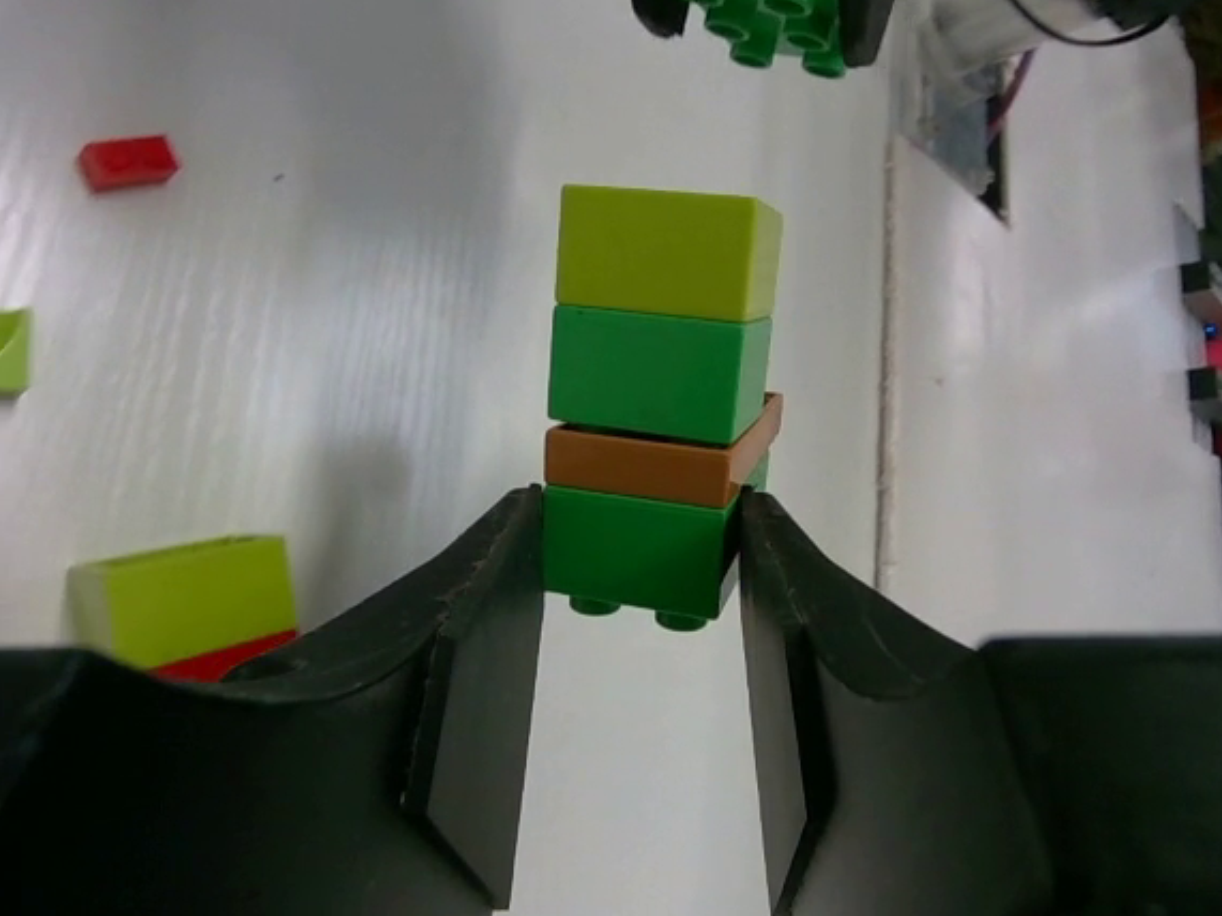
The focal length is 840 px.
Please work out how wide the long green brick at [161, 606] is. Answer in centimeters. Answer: 2.0 centimeters.
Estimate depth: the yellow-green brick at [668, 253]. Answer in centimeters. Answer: 13.1 centimeters.
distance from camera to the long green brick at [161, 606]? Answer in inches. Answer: 6.0 inches.
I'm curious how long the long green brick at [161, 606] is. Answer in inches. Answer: 1.7 inches.
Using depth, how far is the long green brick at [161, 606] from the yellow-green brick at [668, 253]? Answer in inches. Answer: 4.5 inches.
